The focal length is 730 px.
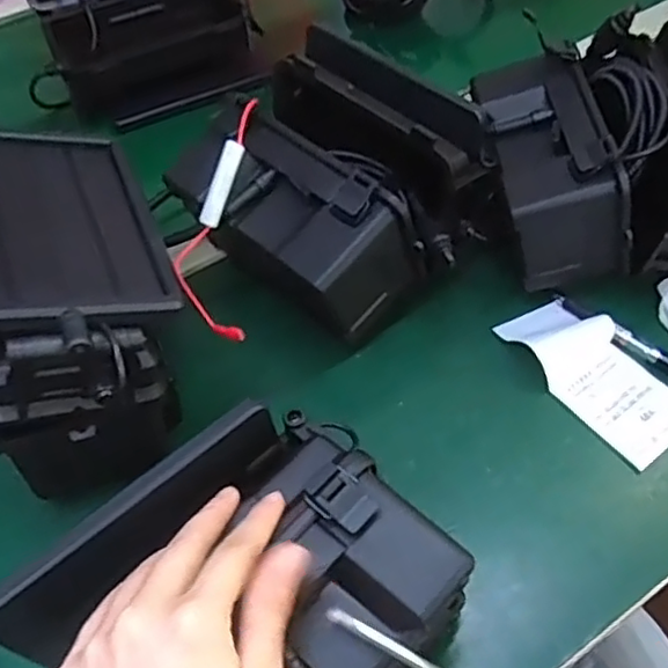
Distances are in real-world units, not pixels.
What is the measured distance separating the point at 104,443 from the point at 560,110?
388 mm

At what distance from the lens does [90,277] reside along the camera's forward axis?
416 mm

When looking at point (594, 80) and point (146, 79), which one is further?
point (146, 79)

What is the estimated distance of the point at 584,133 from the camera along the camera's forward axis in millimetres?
499

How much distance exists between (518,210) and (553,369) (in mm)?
116

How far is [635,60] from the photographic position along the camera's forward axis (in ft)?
1.758

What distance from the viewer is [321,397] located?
0.530 m

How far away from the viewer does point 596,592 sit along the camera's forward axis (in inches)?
16.57

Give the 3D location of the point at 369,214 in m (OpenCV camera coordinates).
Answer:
(0.024, -0.075, 0.478)

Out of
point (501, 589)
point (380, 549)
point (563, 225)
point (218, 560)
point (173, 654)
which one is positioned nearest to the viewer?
point (173, 654)

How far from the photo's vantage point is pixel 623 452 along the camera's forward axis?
47.5cm

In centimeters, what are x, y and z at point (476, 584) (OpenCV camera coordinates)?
(8.9, 15.6, 43.7)

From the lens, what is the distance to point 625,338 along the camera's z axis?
0.520 m

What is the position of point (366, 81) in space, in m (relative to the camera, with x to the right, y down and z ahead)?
(0.026, -0.184, 0.560)

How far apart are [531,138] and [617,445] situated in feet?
0.745

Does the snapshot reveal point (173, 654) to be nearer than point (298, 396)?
Yes

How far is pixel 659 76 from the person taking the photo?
0.528 metres

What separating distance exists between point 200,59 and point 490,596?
0.544 meters

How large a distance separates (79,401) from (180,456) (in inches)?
3.14

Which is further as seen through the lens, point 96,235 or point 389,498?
point 96,235

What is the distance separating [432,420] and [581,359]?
0.121 m

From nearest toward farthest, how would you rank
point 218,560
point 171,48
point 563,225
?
point 218,560 < point 563,225 < point 171,48

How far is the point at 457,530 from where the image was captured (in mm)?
459
